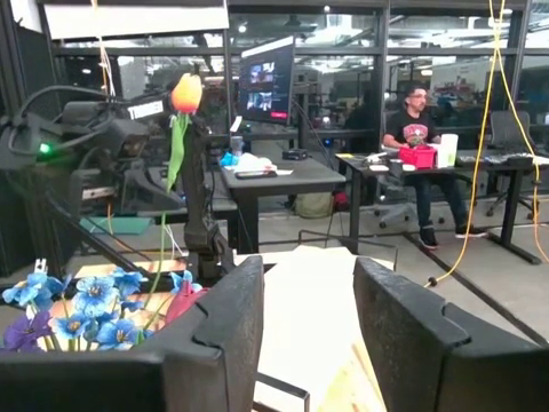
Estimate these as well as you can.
Less than 200 centimetres from the camera: is that where point (x=87, y=78) is?
A. Yes
B. No
B.
Of point (x=437, y=272) and point (x=503, y=90), which sits deeper in the scene?
A. point (x=503, y=90)
B. point (x=437, y=272)
A.
Check: point (x=317, y=218) nearer than 240 centimetres to camera?
A. No
B. Yes
A.
Range to point (x=69, y=45)?
A. 535 centimetres
B. 329 centimetres
B.
How far is point (x=69, y=45) from point (x=87, y=78)?
A. 56 centimetres
B. 31 centimetres
C. 103 centimetres
B.
What's the range from the camera to point (x=217, y=46)?
A. 219 centimetres
B. 346 centimetres
B.
